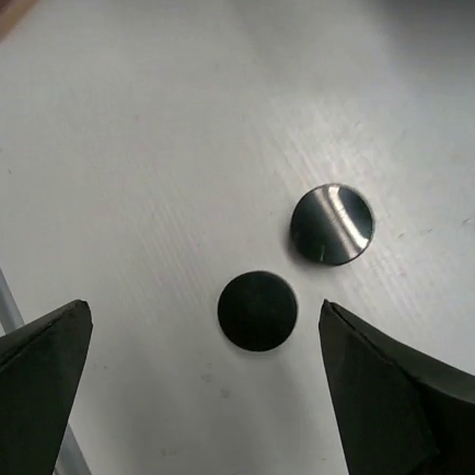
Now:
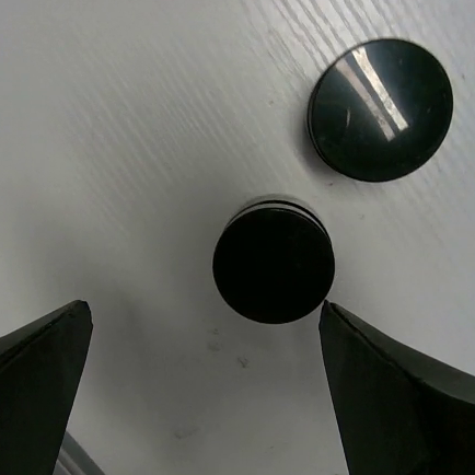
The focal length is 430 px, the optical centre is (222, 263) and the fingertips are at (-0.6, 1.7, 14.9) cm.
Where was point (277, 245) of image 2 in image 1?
[262, 295]
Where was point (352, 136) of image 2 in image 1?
[317, 233]
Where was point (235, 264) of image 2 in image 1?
[233, 304]
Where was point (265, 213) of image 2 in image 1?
[256, 274]
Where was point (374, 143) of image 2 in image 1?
[329, 240]
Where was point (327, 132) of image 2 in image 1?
[301, 230]
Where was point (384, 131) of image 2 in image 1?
[335, 234]
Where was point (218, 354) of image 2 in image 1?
[209, 385]
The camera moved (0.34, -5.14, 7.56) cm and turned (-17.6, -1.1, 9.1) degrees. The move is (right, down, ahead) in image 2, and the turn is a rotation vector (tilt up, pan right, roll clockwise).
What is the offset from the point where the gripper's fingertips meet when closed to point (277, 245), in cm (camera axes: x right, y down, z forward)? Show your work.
In image 1: (262, 295)
Lens distortion: small
With the camera's turn undone = (262, 295) rotated by (17.6, 1.1, -9.1) degrees = (266, 154)
Disparity in y = 154 − 245 = -91 px
Pixels from centre = 154 − 263 = -109 px
Depth = (focal length × move down − pixels from centre × move ahead) ÷ disparity = (430 × (-5.14) − (-109) × 7.56) ÷ (-91) = (-2210.2 − (-824.04)) ÷ (-91) = -1386.16 ÷ (-91) = 15.2 cm
Right of the camera = (x − centre x) × depth ÷ focal length = (277 − 222) × 15.2 ÷ 430 = 1.9 cm
Down from the camera = (y − centre y) × depth ÷ focal length = (245 − 263) × 15.2 ÷ 430 = -0.6 cm
Offset = (right, down, depth) − fingertips = (1.9, -0.6, 15.2) − (-0.6, 1.7, 14.9) = (2.5, -2.3, 0.3) cm
Between the fingers? no
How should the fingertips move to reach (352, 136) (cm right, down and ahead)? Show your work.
In image 1: (317, 233)
Lens distortion: small
With the camera's turn undone = (317, 233) rotated by (17.6, 1.1, -9.1) degrees = (316, 76)
Disparity in y = 76 − 136 = -60 px
Pixels from centre = 76 − 263 = -187 px
Depth = (focal length × move down − pixels from centre × move ahead) ÷ disparity = (430 × (-5.14) − (-187) × 7.56) ÷ (-60) = (-2210.2 − (-1413.72)) ÷ (-60) = -796.48 ÷ (-60) = 13.3 cm
Right of the camera = (x − centre x) × depth ÷ focal length = (352 − 222) × 13.3 ÷ 430 = 4.0 cm
Down from the camera = (y − centre y) × depth ÷ focal length = (136 − 263) × 13.3 ÷ 430 = -3.9 cm
Offset = (right, down, depth) − fingertips = (4.0, -3.9, 13.3) − (-0.6, 1.7, 14.9) = (4.6, -5.6, -1.6) cm
Between the fingers? no
